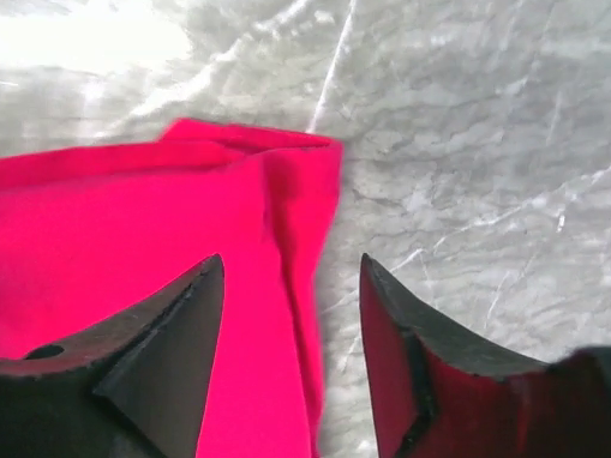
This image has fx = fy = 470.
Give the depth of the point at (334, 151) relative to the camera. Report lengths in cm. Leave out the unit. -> 23.7
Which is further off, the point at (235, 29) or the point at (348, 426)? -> point at (348, 426)
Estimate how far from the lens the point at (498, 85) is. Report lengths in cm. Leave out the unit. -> 24.1
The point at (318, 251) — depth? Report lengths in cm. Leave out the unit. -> 25.1
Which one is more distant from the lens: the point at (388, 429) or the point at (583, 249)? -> point at (583, 249)
